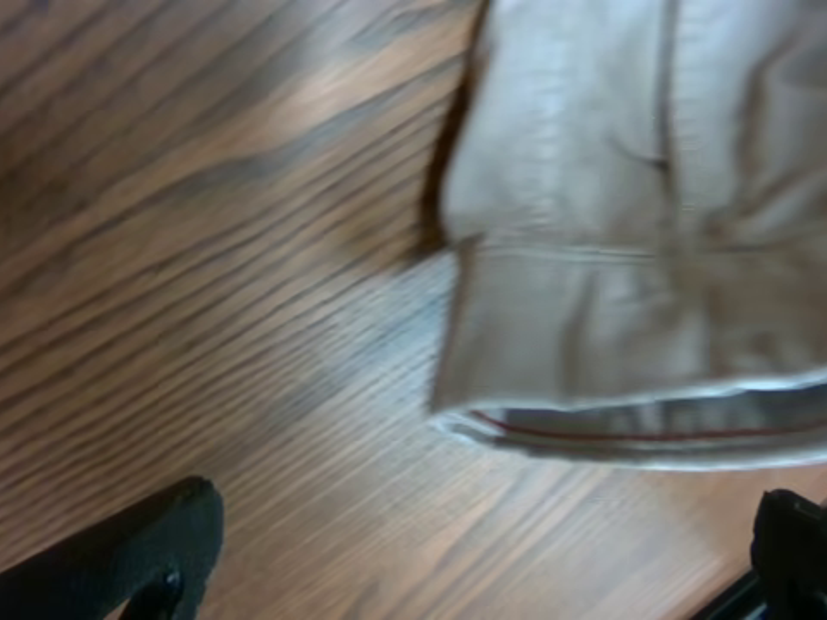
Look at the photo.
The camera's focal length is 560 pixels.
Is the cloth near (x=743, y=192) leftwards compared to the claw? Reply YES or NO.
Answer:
NO
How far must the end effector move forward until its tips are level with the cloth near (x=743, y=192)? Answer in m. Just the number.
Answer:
0.108
